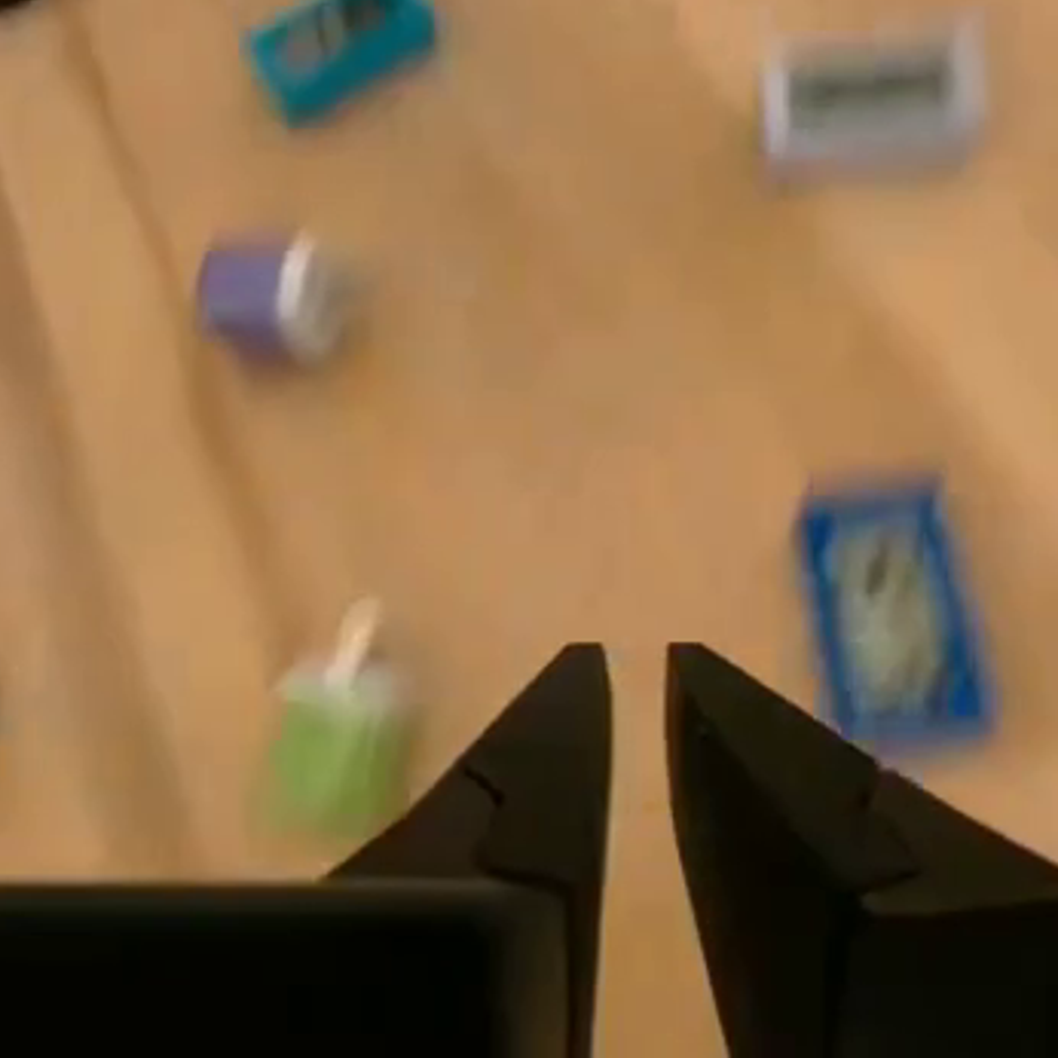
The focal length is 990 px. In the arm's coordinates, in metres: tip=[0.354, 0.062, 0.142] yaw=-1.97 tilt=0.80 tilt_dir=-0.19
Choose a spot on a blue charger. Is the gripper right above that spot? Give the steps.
Blue charger: pixel (359, 32)
Where the gripper would land: (711, 825)
Error right in the picture ≈ -0.099 m
Error up in the picture ≈ 0.260 m
Picture right, in the arm's axes = (cos(yaw), sin(yaw)) = (cos(-1.97), sin(-1.97)) = (-0.389, -0.921)
Picture up, in the arm's axes = (-sin(yaw), cos(yaw)) = (0.921, -0.389)
Move = error right × picture right + error up × picture up = -0.099 × (-0.389, -0.921) + 0.260 × (0.921, -0.389) = (0.278, -0.010) m
Target = tip + move = (0.354, 0.062) + (0.278, -0.010) = (0.632, 0.052) m
Length of the move = √(0.278² + (-0.010)²) = 0.278 m
Lined up (within 0.02 m)? 0.278 ≥ 0.02, so no
